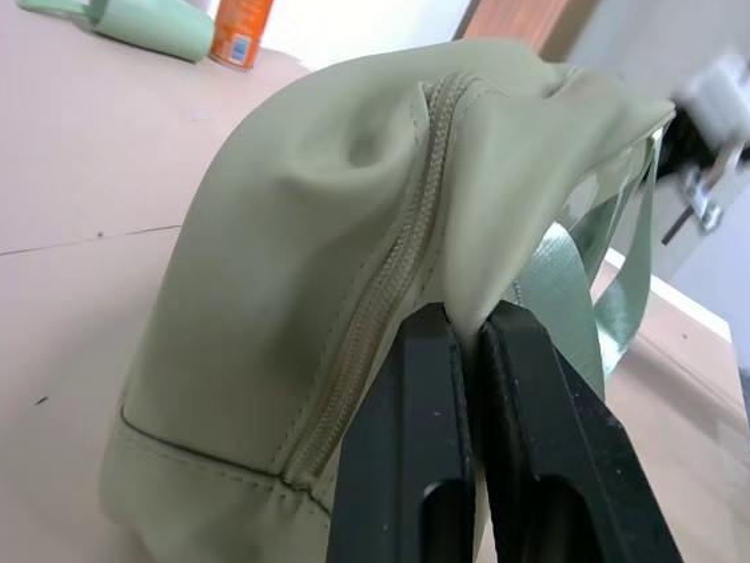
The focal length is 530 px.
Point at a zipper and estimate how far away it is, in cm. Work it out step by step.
Pixel: (389, 286)
Edge pixels: (308, 484), (463, 73)
Span in pixels = √((463 − 308)² + (484 − 73)²) = 439 px
Actual span ≈ 9.3 cm
Distance from the camera = focal length × actual span ÷ span in pixels = 530 × 9.3 ÷ 439 = 11.2 cm
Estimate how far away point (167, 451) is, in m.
0.116
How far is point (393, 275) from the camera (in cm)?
10.4
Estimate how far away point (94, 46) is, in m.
0.501
